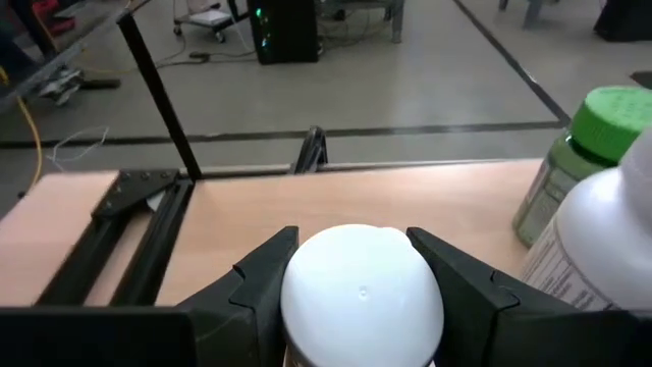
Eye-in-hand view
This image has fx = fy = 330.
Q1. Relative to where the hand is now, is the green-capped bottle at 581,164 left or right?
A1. Right.

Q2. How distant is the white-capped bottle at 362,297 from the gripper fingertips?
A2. 0.037 m.

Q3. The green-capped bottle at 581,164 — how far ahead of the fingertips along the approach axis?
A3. 0.074 m.

